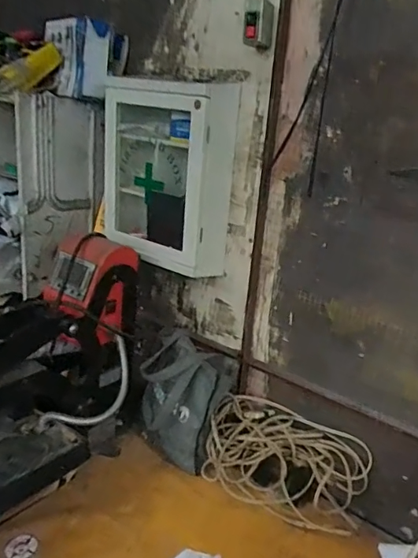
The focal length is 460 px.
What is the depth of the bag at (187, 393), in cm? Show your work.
Edge pixels: (214, 353), (170, 463)
Actual span ≈ 27.8 cm
Apparent span = √((214 − 170)² + (463 − 353)²) = 118 px
Depth = focal length × actual span ÷ apparent span = 460 × 27.8 ÷ 118 = 108.4 cm
